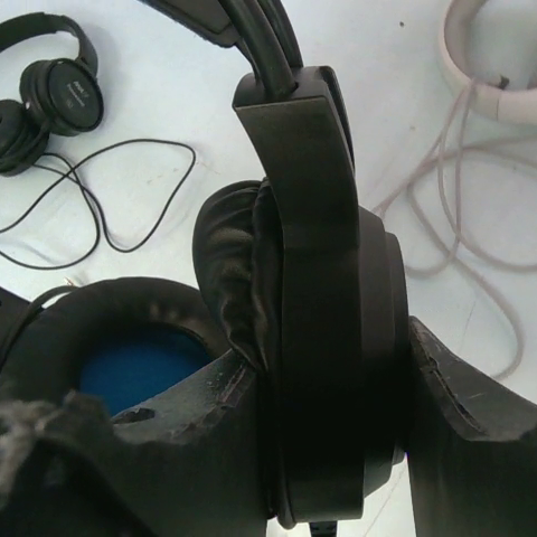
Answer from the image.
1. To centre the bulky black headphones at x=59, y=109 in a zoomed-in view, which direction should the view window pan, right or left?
Left.
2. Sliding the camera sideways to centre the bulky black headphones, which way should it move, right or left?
Left.
